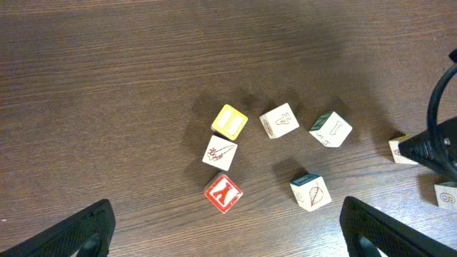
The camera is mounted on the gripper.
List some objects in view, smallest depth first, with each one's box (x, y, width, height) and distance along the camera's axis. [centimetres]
1. wooden toy block: [205, 172, 38, 41], 24.4 cm
2. wooden toy block: [202, 136, 36, 35], 24.8 cm
3. wooden toy block: [211, 104, 37, 36], 25.2 cm
4. wooden toy block: [290, 174, 41, 37], 25.6 cm
5. wooden toy block: [260, 103, 39, 35], 25.9 cm
6. wooden toy block: [309, 111, 44, 37], 26.5 cm

